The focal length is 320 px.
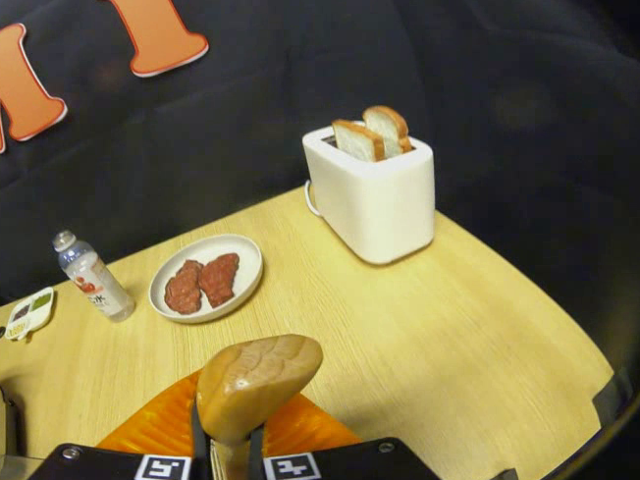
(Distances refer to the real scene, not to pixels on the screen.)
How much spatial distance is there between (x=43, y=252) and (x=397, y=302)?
2.506ft

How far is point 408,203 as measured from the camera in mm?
374

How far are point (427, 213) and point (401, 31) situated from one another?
0.56 meters

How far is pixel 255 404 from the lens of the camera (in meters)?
0.08

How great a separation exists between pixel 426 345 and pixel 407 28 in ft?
2.48

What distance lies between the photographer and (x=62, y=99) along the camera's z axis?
396 mm

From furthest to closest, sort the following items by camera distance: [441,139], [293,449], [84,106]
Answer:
1. [441,139]
2. [84,106]
3. [293,449]

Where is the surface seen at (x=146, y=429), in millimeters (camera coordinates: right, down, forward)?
(-51, 74, 76)

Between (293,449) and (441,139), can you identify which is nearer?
(293,449)

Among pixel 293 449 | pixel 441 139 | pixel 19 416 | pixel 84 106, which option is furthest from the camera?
pixel 441 139

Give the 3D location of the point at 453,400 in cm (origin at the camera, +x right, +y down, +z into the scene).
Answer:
(14.7, 17.3, 25.8)

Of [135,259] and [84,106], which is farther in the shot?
[135,259]

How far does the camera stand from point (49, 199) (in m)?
0.49

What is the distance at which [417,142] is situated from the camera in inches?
14.78

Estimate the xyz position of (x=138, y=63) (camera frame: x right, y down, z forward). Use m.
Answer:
(-0.307, -0.382, 0.429)

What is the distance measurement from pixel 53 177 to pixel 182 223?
1.044 ft

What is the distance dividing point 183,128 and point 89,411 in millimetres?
590

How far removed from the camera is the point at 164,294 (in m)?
0.46

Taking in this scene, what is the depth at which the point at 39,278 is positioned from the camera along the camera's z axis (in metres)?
0.56

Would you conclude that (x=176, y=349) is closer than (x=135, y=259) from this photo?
Yes

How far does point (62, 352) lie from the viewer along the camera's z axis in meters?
0.38

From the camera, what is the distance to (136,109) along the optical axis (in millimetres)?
480
